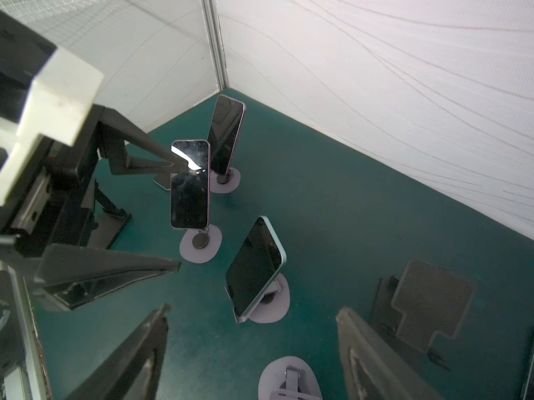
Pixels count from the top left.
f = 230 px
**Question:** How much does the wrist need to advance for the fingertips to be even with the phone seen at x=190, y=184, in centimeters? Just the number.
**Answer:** 29.7

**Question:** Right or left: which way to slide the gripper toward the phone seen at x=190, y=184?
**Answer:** left

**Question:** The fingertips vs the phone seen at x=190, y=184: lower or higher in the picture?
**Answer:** lower

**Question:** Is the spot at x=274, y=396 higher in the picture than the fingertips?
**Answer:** no

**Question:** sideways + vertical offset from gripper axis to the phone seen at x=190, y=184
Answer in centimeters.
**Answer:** left by 10.4; down by 7.7

